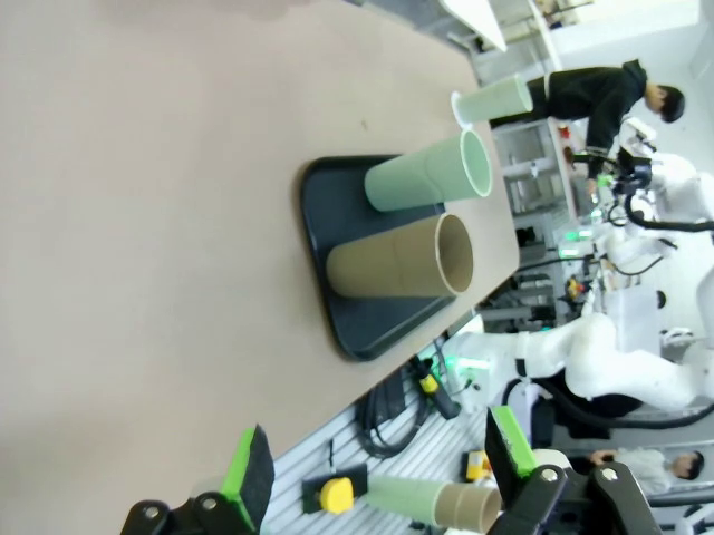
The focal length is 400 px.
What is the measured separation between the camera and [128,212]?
31.2cm

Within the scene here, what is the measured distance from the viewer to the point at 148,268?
0.323m

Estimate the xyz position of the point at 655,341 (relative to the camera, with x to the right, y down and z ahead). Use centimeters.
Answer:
(162.3, 36.9, 176.0)

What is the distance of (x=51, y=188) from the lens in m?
0.257

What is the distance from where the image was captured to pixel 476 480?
3.151 feet

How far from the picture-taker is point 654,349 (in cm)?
174.6

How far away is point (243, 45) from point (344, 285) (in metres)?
0.316

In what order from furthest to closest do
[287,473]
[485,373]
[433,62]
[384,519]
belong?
[485,373]
[433,62]
[384,519]
[287,473]

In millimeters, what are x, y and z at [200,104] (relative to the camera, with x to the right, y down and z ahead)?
(-161, -175, 373)

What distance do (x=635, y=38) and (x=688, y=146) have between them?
115.9 centimetres

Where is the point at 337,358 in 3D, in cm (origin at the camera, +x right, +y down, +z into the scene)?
(-2.3, 10.4, 48.9)

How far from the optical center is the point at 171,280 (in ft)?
1.112

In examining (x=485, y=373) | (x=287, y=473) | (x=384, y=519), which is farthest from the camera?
(x=485, y=373)

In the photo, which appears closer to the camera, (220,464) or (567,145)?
(220,464)

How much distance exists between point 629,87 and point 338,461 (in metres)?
2.076

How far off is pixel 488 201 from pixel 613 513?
2.982ft

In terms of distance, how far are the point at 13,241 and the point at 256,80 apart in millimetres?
319

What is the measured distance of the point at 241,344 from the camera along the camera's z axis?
0.389 meters

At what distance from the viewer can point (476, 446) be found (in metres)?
1.057

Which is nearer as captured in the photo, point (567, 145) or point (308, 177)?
point (308, 177)

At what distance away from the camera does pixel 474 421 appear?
104.7 centimetres

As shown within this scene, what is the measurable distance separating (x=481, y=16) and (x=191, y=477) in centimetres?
156.9

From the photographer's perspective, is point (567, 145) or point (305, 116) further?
point (567, 145)
